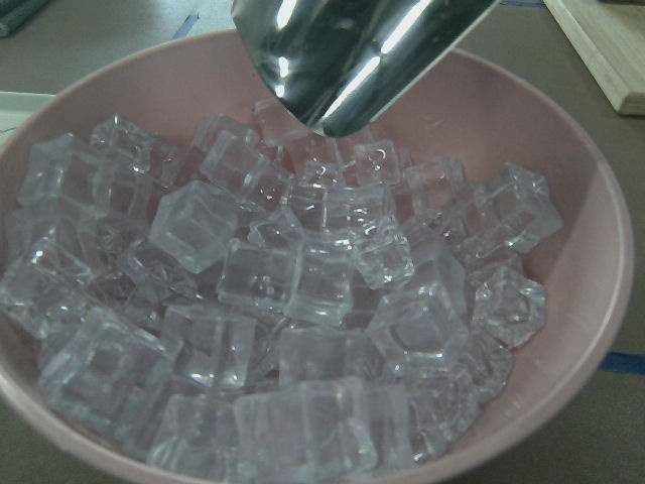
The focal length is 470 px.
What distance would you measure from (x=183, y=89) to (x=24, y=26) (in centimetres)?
33.5

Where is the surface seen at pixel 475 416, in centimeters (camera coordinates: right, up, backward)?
(4.7, -5.3, -14.5)

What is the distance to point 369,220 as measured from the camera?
195 mm

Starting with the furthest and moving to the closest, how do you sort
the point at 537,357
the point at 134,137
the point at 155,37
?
1. the point at 155,37
2. the point at 134,137
3. the point at 537,357

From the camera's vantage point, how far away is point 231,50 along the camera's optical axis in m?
0.218

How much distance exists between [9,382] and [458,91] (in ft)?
0.623

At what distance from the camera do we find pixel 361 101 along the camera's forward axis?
0.157 meters

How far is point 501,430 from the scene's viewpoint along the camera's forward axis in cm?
10.0

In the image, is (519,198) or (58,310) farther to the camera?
(519,198)

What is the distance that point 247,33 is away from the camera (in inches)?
6.67

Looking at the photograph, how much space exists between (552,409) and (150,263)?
5.56 inches

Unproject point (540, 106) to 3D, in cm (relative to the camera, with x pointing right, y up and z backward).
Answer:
(8.2, 5.2, -17.7)

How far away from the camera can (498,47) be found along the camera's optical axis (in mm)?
410

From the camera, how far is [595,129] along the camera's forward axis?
1.085 feet

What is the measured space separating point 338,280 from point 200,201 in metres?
0.061

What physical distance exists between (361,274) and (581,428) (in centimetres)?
11.2

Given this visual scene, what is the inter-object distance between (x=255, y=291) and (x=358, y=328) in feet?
0.135

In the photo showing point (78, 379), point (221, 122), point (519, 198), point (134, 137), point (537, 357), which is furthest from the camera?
point (221, 122)

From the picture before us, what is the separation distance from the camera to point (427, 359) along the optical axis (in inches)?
6.16

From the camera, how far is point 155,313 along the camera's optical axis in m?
0.171

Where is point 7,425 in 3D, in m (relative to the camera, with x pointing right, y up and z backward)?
(-0.130, -0.075, -0.193)

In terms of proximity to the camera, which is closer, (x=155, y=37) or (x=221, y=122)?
(x=221, y=122)

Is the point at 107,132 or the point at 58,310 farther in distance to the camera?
the point at 107,132
